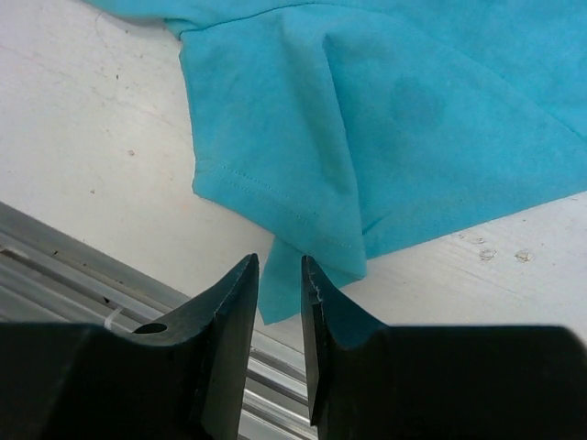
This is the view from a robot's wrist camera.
Along the optical axis, the point at (x=1, y=176) is offset behind the point at (x=402, y=115) by 7 cm.
Seen from the camera, the point at (x=81, y=67) lies at a depth of 19 cm.
The point at (x=251, y=158) lies at roughly 17 cm from the camera.
The estimated depth of the point at (x=362, y=37) from the camera is 15 cm.
The range from the camera to the point at (x=45, y=275) is 24 cm.
The estimated distance from the point at (x=402, y=115) to the point at (x=362, y=37) is 4 cm.
The camera depth at the point at (x=557, y=339) is 3 cm.
